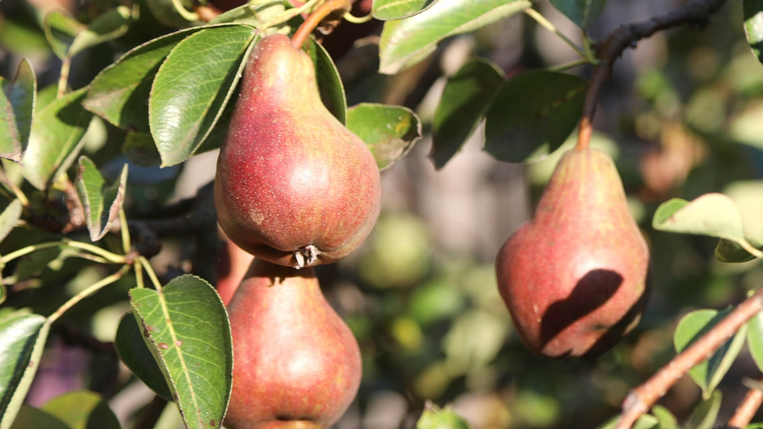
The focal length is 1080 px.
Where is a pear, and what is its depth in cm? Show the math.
Location: (292, 166)
Edges: (262, 38), (313, 265)
Apparent span = √((313 − 262)² + (265 − 38)²) = 233 px
Real span ≈ 9.3 cm
Depth = focal length × real span / apparent span = 1080 × 9.3 / 233 = 43.1 cm
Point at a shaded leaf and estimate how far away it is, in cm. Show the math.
Location: (194, 87)
Edges: (162, 165), (231, 25)
Apparent span = √((231 − 162)² + (165 − 25)²) = 156 px
Real span ≈ 6.5 cm
Depth = focal length × real span / apparent span = 1080 × 6.5 / 156 = 45.0 cm
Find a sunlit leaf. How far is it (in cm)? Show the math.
Location: (56, 138)
Edges: (33, 184), (83, 87)
Apparent span = √((83 − 33)² + (184 − 87)²) = 109 px
Real span ≈ 5.4 cm
Depth = focal length × real span / apparent span = 1080 × 5.4 / 109 = 53.5 cm
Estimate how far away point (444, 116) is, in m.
0.571
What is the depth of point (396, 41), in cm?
48.9
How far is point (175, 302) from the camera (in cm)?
46.2
